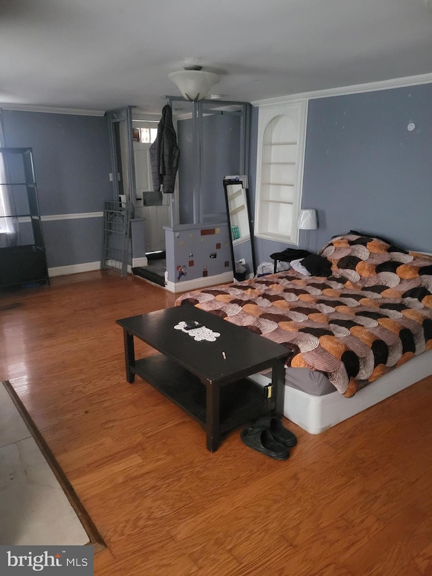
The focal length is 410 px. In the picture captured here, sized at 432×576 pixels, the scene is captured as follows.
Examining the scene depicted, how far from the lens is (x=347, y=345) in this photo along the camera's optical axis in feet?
8.02

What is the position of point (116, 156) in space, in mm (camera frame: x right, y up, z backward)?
(-1400, 1842, -5750)

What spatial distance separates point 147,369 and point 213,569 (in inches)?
54.9

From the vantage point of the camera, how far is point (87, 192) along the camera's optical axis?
579cm

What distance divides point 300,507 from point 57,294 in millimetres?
3929

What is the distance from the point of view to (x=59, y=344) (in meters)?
3.59

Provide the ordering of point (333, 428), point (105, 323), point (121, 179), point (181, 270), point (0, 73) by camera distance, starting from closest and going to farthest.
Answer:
1. point (333, 428)
2. point (0, 73)
3. point (105, 323)
4. point (181, 270)
5. point (121, 179)

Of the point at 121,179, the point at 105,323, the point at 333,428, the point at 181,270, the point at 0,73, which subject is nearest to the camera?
the point at 333,428

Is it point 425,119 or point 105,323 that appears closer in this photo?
point 425,119

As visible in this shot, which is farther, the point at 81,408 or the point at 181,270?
the point at 181,270

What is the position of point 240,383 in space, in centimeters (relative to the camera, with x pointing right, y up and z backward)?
(16, -62, -265)

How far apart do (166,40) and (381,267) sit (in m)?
2.45

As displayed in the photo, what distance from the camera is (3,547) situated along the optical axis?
1643 mm

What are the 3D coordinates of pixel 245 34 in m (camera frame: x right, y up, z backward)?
(0.16, 1.40, -2.27)

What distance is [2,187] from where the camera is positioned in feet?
16.7

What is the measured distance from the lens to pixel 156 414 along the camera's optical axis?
259 centimetres

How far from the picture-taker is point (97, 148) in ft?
18.8

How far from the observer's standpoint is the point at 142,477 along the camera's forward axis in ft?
6.79

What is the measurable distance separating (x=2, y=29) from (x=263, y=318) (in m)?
2.26

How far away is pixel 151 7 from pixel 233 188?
3310mm

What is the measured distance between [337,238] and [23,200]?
393 centimetres

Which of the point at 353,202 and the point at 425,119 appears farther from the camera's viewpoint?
the point at 353,202

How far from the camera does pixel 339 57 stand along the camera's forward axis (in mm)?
2787
